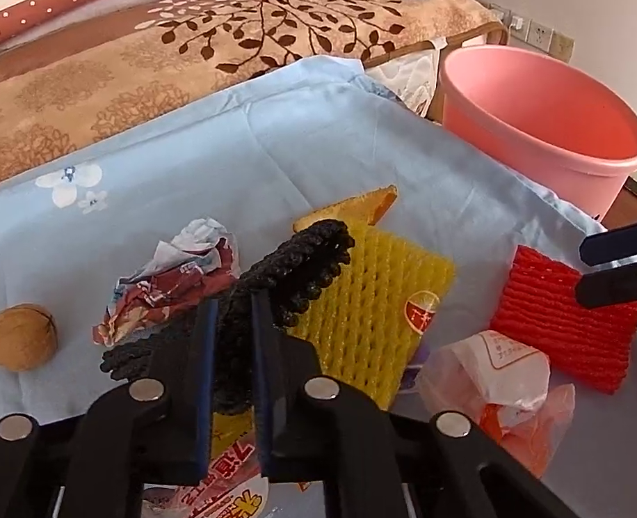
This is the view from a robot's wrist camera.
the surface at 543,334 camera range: 0.197m
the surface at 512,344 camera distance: 0.167m
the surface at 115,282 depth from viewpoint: 0.225m
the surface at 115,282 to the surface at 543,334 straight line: 0.234m
